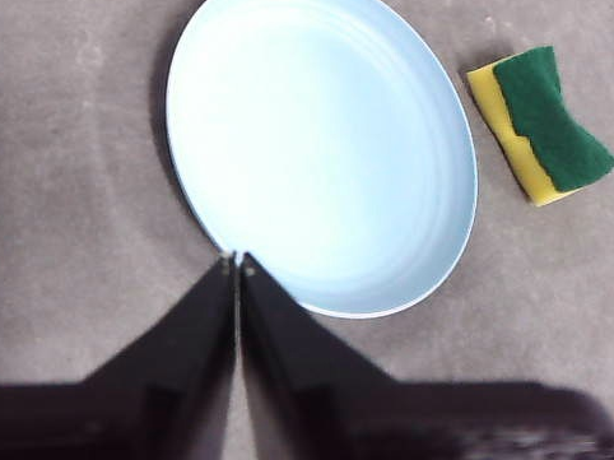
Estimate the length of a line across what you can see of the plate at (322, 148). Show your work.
Physical size ≈ 20.0 cm
Opposite edges: (178, 41), (467, 238)
Apparent size = √((467 − 178)² + (238 − 41)²) = 350 px
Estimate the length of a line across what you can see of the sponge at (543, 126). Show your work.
Physical size ≈ 10.2 cm
Opposite edges: (506, 59), (578, 189)
Apparent size = √((578 − 506)² + (189 − 59)²) = 149 px
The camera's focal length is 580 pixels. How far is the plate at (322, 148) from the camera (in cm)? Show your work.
Depth = focal length × physical size ÷ apparent size = 580 × 20.0 ÷ 350 = 33.1 cm
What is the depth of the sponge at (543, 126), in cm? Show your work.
Depth = focal length × physical size ÷ apparent size = 580 × 10.2 ÷ 149 = 39.7 cm
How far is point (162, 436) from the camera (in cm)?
6.4
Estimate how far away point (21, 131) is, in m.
0.274
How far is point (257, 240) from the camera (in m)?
0.304
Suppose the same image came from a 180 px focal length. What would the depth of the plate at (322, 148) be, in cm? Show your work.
Depth = focal length × physical size ÷ apparent size = 180 × 20.0 ÷ 350 = 10.3 cm
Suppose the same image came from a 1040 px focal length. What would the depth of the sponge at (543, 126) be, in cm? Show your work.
Depth = focal length × physical size ÷ apparent size = 1040 × 10.2 ÷ 149 = 71.2 cm
